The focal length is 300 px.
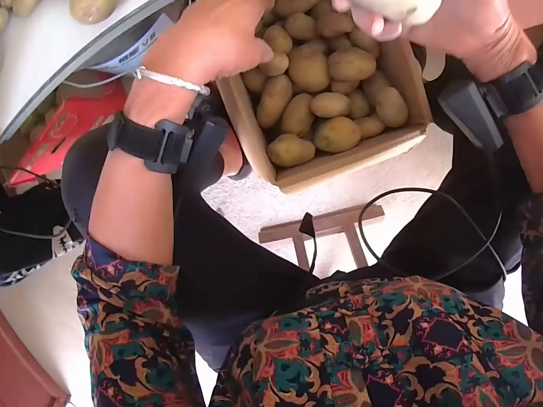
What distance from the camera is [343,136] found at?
0.49m

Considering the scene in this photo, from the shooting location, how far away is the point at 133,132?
18.6cm

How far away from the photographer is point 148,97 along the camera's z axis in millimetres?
182

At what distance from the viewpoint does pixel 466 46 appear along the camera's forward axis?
17.5 cm

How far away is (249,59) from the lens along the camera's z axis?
0.23 m

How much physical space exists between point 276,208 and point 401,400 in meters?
0.58

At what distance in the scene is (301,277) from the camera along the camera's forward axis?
0.37 meters

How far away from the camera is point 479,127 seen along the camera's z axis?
0.20m

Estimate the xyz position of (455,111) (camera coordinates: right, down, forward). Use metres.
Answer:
(0.149, -0.076, 0.206)

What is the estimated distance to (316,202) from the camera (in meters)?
0.71

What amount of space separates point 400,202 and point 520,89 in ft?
1.86

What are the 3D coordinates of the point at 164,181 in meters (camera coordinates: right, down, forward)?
(-0.086, -0.015, 0.229)

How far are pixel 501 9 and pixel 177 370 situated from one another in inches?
14.24

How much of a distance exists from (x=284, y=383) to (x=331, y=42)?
544mm

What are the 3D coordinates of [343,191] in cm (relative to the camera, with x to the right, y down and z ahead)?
(16.8, -2.8, 69.1)

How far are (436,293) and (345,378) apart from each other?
11.6 centimetres

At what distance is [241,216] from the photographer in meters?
0.72
